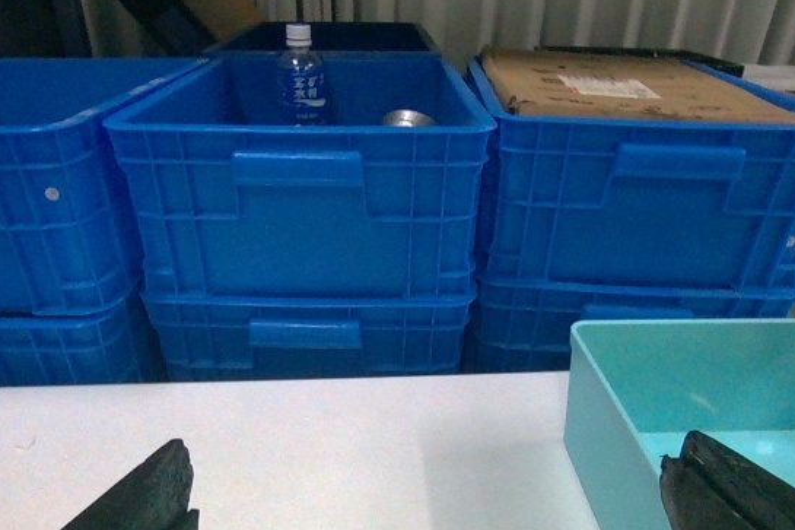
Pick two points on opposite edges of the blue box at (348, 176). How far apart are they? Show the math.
Physical size ≈ 28.6 cm
Endpoints: (129, 176), (479, 176)
Size in the image = 479 - 129 = 350 px
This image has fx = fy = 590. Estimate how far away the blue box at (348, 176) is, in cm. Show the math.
Depth = focal length · physical size / size in the image = 590 · 28.6 / 350 = 48.2 cm
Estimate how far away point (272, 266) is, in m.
0.525
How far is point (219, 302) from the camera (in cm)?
53.4
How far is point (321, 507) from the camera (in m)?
0.401
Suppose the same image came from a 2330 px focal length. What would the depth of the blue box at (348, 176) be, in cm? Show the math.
Depth = focal length · physical size / size in the image = 2330 · 28.6 / 350 = 190.4 cm
